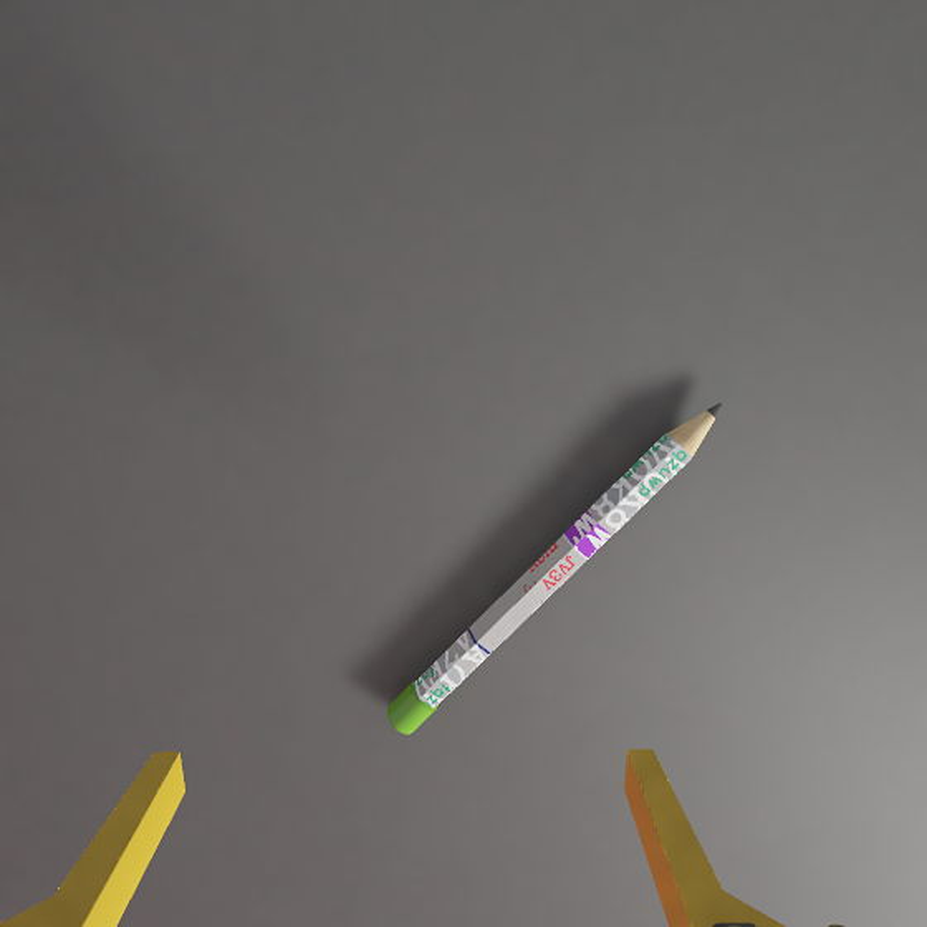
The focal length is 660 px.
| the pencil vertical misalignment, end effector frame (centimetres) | 1.9 up |
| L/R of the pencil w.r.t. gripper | right |
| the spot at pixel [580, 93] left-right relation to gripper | right |
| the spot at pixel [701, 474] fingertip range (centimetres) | 11.2 |
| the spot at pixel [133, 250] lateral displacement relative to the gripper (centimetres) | 6.8 to the left |
